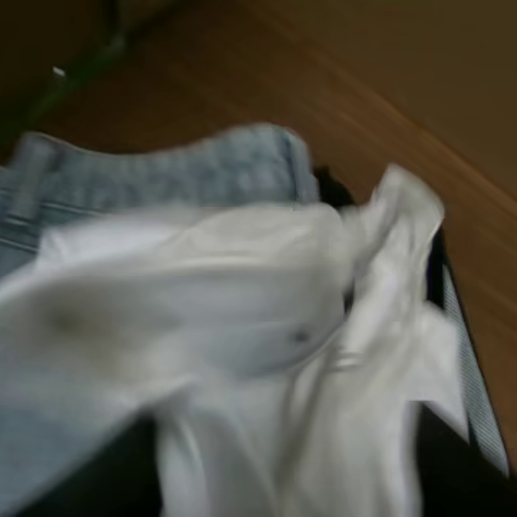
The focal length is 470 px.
With the gripper as reference, the white cloth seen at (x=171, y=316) sits to the left.
Along the tool axis, the white cloth sits beyond the tool tip by 6 in.
